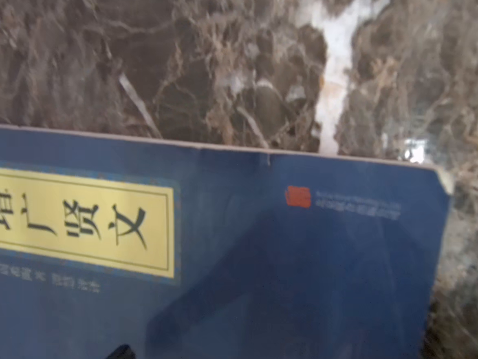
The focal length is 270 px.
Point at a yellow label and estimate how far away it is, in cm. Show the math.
Pixel: (102, 222)
Edges: (57, 257), (67, 175)
Size in the image = sqrt((67 - 57)^2 + (257 - 175)^2) = 83 px
Physical size: about 3.0 cm
Depth = focal length * physical size / size in the image = 270 * 3.0 / 83 = 9.8 cm
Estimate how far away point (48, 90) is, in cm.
11.1
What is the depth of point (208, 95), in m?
0.10
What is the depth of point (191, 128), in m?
0.10
